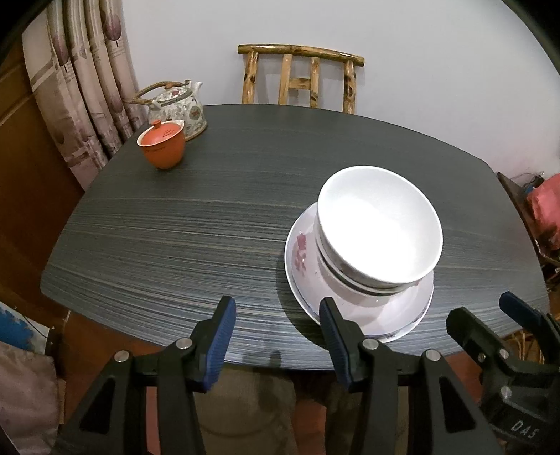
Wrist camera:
**Question:** How far does the camera sit from the orange cup at (162, 146)?
A) 164 mm
B) 297 mm
**Answer:** B) 297 mm

**Question:** How far does the orange cup at (162, 146) sit from pixel (341, 200)?
A) 423 mm
B) 194 mm
C) 625 mm
D) 286 mm
**Answer:** D) 286 mm

**Question:** Would you say pixel (357, 140) sits under 300 mm away from the camera?
A) Yes
B) No
**Answer:** B) No

**Question:** Between pixel (110, 123) and pixel (190, 364), which is at greater depth?
A) pixel (110, 123)
B) pixel (190, 364)
**Answer:** A) pixel (110, 123)

**Question:** Give an estimate of the distance between pixel (190, 364) and pixel (110, 123).
A) 3162 mm
B) 1732 mm
C) 949 mm
**Answer:** C) 949 mm

**Question:** Estimate the distance from the camera to pixel (196, 270).
A) 395 mm
B) 238 mm
**Answer:** B) 238 mm

